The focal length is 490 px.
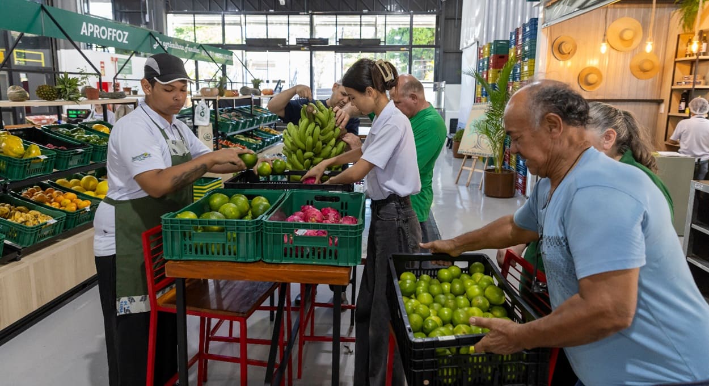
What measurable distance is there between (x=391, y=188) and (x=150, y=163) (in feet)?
4.02

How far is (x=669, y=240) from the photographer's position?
137 cm

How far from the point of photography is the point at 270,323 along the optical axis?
3.88m

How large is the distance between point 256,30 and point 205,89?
14.8 m

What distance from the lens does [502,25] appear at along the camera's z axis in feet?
38.5

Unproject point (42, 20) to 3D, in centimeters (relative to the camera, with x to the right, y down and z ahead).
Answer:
(-272, -151, 429)

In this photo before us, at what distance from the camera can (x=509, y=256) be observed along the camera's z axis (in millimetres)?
2219

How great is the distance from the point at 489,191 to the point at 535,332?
7541 millimetres

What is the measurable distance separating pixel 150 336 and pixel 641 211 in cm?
220

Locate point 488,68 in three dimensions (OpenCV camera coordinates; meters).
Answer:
(3.21, -2.96, 11.77)

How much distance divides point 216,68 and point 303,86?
2032cm

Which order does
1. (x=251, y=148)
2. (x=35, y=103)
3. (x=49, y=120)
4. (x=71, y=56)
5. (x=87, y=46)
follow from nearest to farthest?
(x=35, y=103), (x=251, y=148), (x=49, y=120), (x=71, y=56), (x=87, y=46)

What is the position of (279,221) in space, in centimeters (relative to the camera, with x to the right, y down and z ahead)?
(-32, 12, 210)

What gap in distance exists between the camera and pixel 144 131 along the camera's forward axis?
235cm

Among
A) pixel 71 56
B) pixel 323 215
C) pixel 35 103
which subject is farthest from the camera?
pixel 71 56

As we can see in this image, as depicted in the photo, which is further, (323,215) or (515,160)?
(515,160)

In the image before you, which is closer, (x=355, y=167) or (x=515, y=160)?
(x=355, y=167)

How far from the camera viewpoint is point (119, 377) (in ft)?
8.29

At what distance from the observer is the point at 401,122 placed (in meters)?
2.64

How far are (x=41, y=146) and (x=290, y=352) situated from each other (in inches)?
120

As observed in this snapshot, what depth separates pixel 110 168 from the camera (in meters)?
2.40

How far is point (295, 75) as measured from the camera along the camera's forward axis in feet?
65.6

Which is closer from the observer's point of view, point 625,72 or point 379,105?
point 379,105
